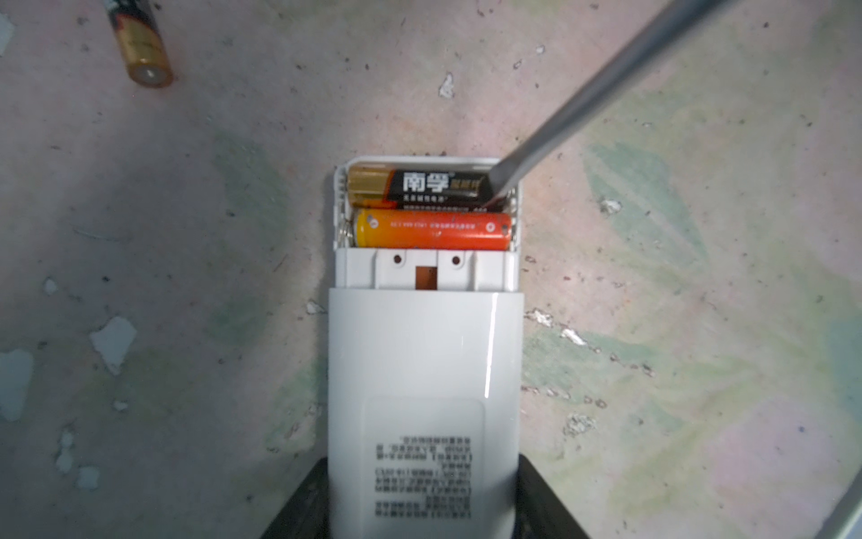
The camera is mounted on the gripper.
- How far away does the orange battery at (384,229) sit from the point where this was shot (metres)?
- Roughly 0.082 metres
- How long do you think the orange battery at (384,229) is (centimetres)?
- Roughly 4.3 centimetres
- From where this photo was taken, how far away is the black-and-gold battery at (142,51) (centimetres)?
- Roughly 8.5 centimetres
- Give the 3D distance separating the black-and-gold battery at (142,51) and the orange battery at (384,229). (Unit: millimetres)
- Roughly 83 millimetres
